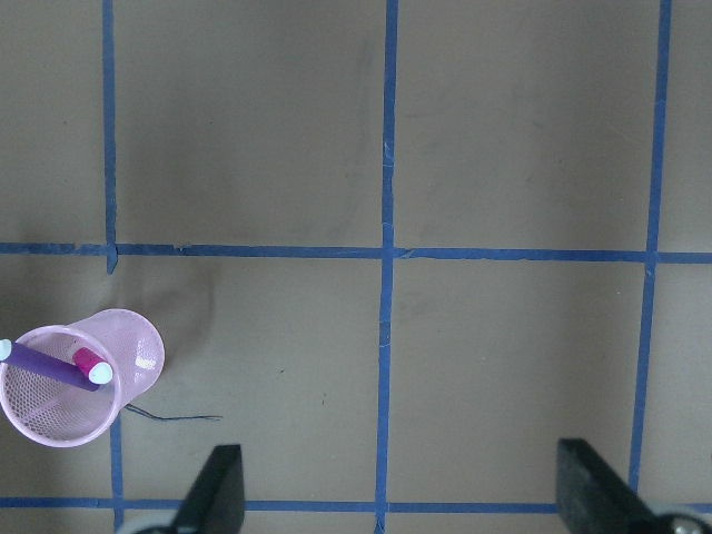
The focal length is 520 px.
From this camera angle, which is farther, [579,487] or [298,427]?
[298,427]

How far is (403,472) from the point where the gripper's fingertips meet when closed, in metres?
0.35

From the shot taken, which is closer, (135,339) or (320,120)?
(135,339)

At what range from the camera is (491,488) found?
0.49 meters

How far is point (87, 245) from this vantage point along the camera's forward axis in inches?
18.19

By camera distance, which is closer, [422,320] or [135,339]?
[135,339]

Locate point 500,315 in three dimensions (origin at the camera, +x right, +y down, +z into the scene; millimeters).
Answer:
(129, 44, 471)

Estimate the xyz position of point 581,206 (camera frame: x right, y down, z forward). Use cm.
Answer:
(19.9, -5.4, 46.2)

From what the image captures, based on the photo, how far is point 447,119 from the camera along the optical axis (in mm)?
454

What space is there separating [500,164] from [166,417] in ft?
1.25

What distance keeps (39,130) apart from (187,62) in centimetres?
14.4

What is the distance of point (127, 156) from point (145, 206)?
0.05 m

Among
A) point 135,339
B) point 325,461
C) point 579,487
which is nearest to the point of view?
point 579,487

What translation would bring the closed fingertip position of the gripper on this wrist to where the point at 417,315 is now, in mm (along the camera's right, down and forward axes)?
(42, -14, 311)

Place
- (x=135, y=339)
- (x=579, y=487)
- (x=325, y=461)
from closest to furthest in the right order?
(x=579, y=487) < (x=135, y=339) < (x=325, y=461)

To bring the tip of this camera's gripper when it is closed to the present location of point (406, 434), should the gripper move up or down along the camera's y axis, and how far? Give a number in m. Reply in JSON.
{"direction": "down", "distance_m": 0.098}

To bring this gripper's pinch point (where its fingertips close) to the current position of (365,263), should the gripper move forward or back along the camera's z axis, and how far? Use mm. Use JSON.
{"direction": "forward", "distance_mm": 306}

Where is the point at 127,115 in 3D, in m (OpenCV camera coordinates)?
(-0.202, -0.133, 0.451)

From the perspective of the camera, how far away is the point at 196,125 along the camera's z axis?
453mm

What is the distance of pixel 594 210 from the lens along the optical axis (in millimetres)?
463

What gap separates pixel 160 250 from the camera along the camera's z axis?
0.46 m

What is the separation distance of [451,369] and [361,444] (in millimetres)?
109

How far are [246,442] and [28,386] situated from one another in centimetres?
18.6

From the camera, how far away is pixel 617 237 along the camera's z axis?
0.47m

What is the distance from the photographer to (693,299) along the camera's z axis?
0.47 m

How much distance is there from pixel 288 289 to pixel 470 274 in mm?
164

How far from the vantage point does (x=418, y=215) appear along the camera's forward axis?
18.20 inches
